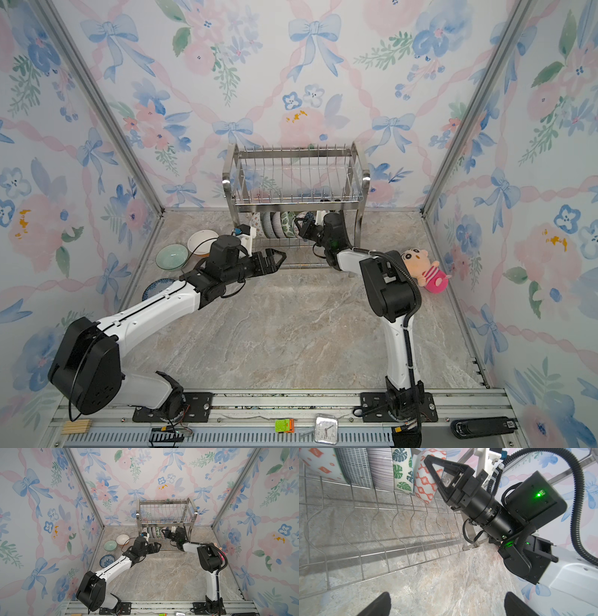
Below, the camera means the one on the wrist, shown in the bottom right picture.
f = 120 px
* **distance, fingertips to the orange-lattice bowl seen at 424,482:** 19.6 cm
